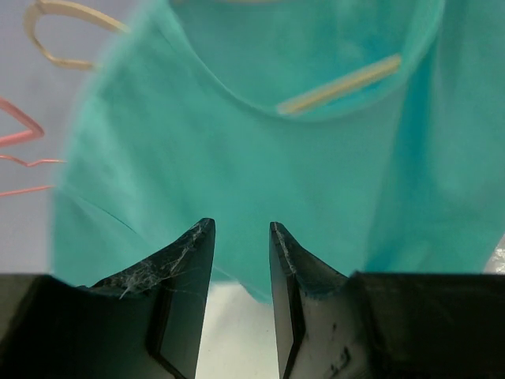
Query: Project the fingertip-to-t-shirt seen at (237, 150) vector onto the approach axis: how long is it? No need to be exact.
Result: Approximately 86 mm
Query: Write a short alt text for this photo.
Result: Two black gripper jaws open in front of a teal garment, with hangers at the left.
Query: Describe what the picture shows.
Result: A blurry teal garment with a rounded neckline fills most of the view above a pair of black gripper jaws, with a yellowish hanger and pinkish hangers at the left against a greyish background.
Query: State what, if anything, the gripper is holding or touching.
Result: The gripper's jaws are open with nothing clearly held between them.
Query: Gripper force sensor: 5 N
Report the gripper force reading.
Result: The gripper force sensor reads 5 N.
